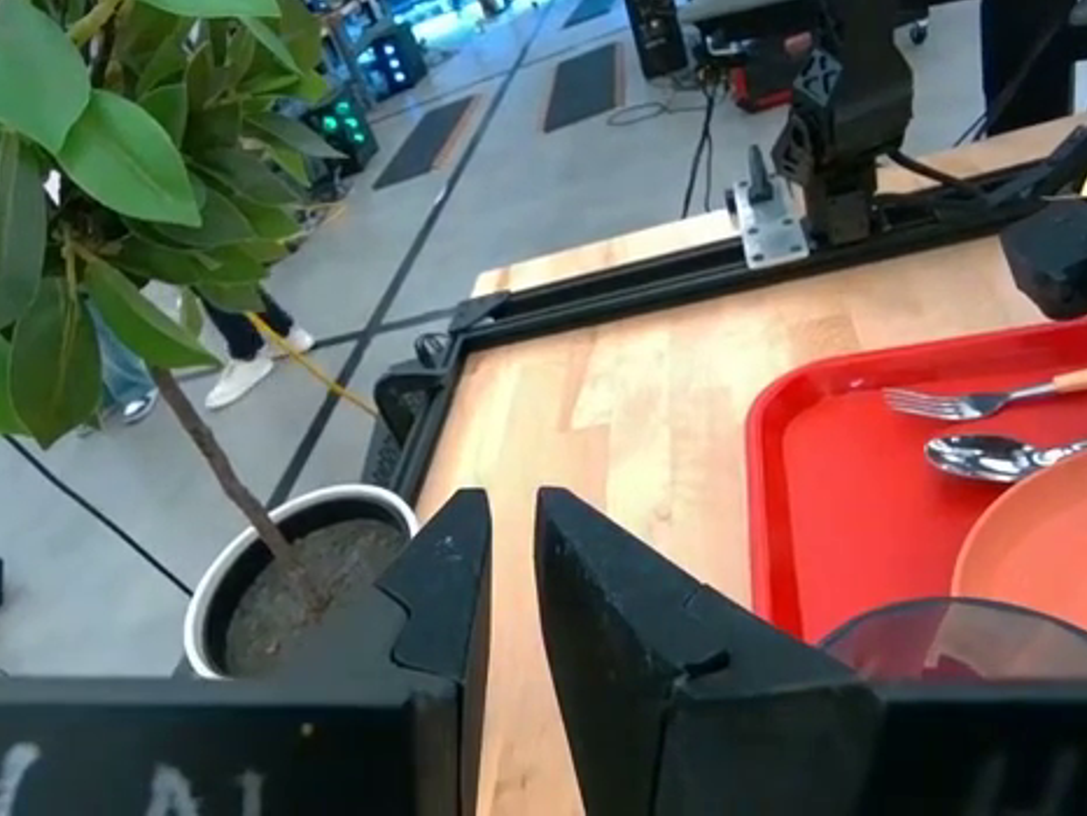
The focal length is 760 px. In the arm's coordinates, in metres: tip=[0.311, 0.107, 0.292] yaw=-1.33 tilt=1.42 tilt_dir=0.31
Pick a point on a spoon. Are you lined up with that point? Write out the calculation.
Spoon: pixel (1001, 458)
Going straight down, the gripper lands: below the picture
Error right in the picture ~ 0.215 m
Error up in the picture ~ 0.271 m
Picture right, in the arm's axes = (cos(yaw), sin(yaw)) = (cos(-1.33), sin(-1.33)) = (0.238, -0.971)
Picture up, in the arm's axes = (-sin(yaw), cos(yaw)) = (0.971, 0.238)
Move = error right * picture right + error up * picture up = 0.215 * (0.238, -0.971) + 0.271 * (0.971, 0.238) = (0.314, -0.144) m
Goal = tip + move = (0.311, 0.107) + (0.314, -0.144) = (0.625, -0.037) m
Length of the move = sqrt(0.314**2 + (-0.144)**2) = 0.345 m
Lined up (within 0.02 m)? 0.345 >= 0.02, so no
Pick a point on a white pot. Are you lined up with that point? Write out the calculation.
White pot: pixel (369, 493)
Going straight down, the gripper lands: below the picture
Error right in the picture ~ -0.120 m
Error up in the picture ~ 0.256 m
Picture right, in the arm's axes = (cos(yaw), sin(yaw)) = (cos(-1.33), sin(-1.33)) = (0.238, -0.971)
Picture up, in the arm's axes = (-sin(yaw), cos(yaw)) = (0.971, 0.238)
Move = error right * picture right + error up * picture up = -0.120 * (0.238, -0.971) + 0.256 * (0.971, 0.238) = (0.220, 0.177) m
Goal = tip + move = (0.311, 0.107) + (0.220, 0.177) = (0.531, 0.284) m
Length of the move = sqrt(0.220**2 + 0.177**2) = 0.282 m
Lined up (within 0.02 m)? 0.282 >= 0.02, so no
